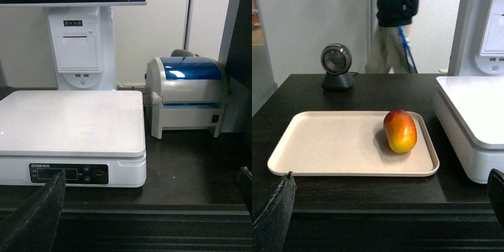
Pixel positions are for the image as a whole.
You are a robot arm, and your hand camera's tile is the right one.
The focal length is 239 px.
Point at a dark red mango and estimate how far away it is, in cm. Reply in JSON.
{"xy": [399, 130], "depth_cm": 44.0}
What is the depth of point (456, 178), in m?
0.403
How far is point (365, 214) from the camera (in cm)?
36.9
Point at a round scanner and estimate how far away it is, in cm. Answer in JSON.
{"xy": [337, 67], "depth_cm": 71.1}
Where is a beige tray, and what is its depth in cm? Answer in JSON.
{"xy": [328, 145], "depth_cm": 48.5}
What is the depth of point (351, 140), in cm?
50.1
